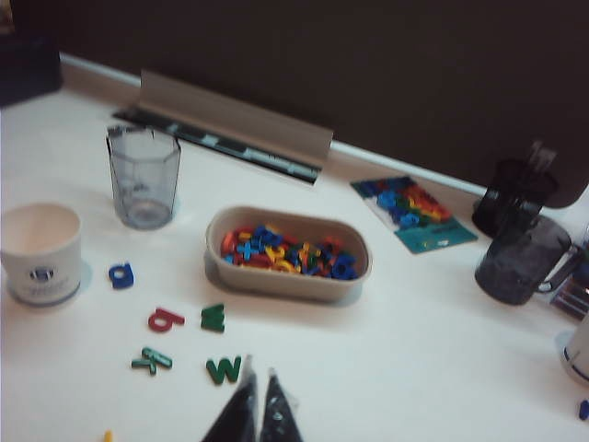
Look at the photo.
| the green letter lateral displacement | Left 6.7cm |
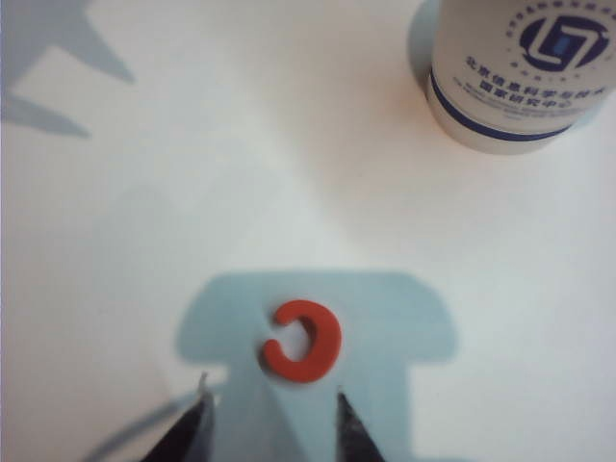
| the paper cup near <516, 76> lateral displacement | Right 6.1cm |
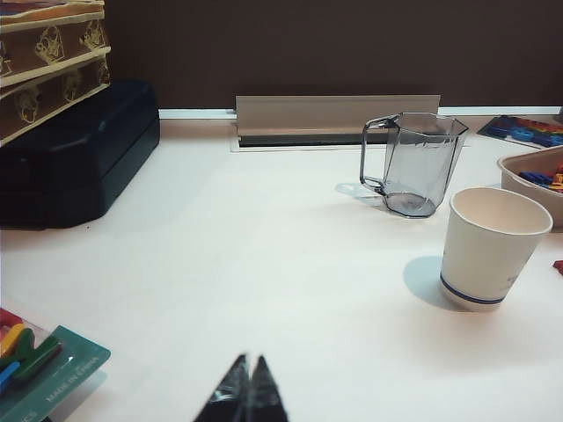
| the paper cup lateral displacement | Right 15.7cm |
